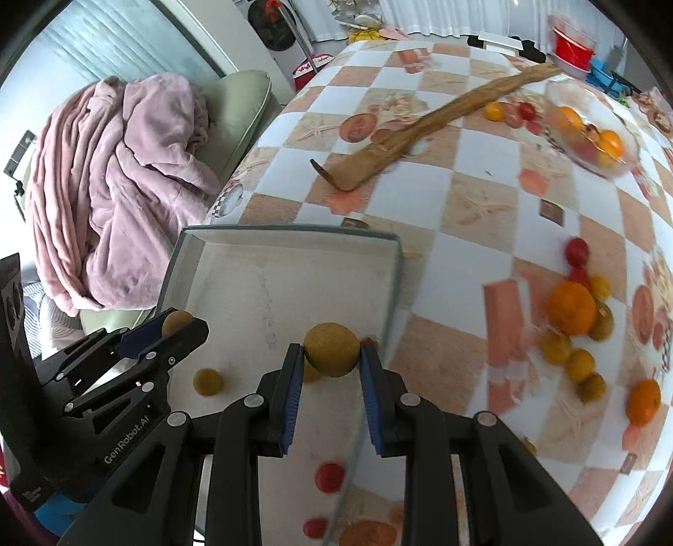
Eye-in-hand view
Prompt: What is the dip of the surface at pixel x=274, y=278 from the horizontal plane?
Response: about 1°

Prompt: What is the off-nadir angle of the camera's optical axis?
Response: about 27°

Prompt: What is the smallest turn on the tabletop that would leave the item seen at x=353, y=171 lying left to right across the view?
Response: about 33°

